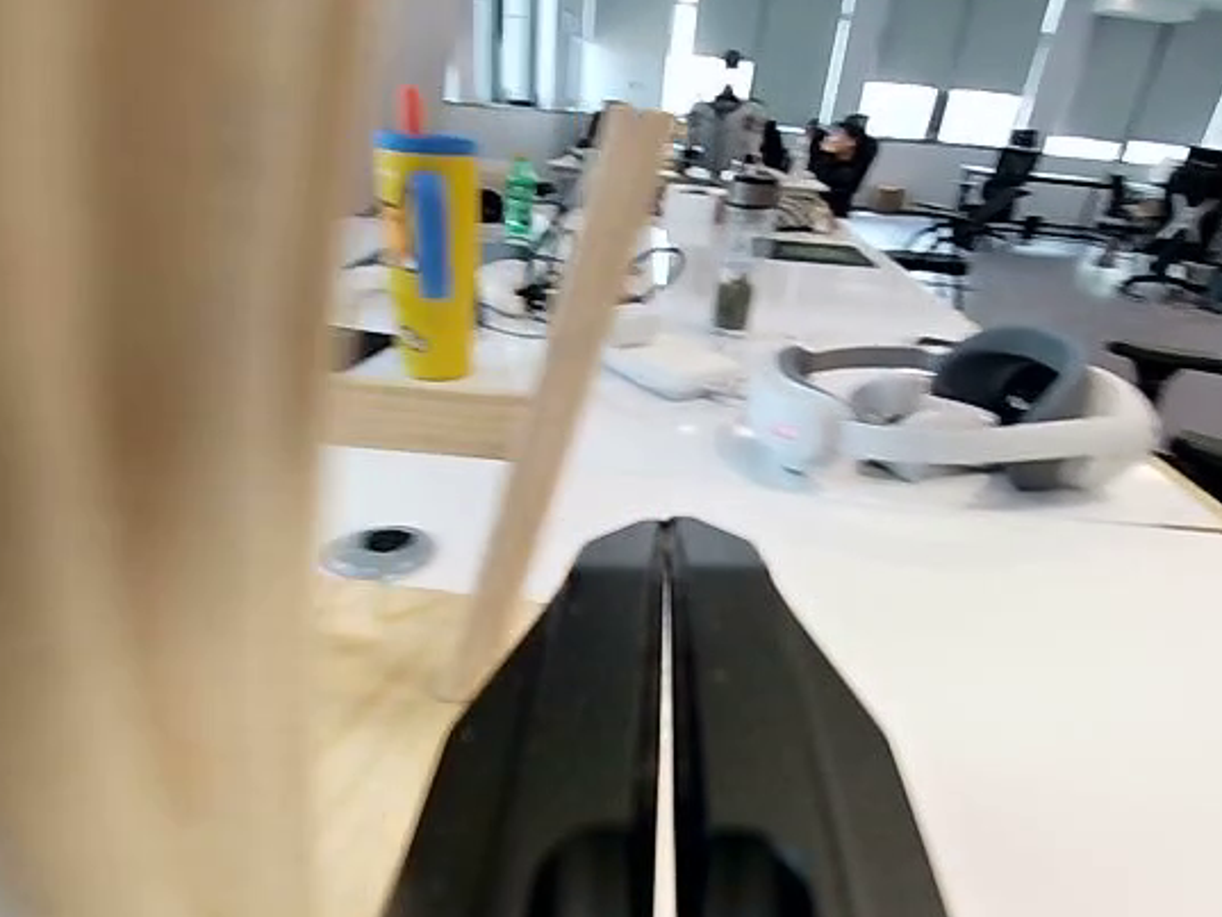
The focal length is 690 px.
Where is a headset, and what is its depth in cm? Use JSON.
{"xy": [1013, 387], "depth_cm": 60.6}
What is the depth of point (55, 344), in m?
0.068
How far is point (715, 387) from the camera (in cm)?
68.7
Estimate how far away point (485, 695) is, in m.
0.067
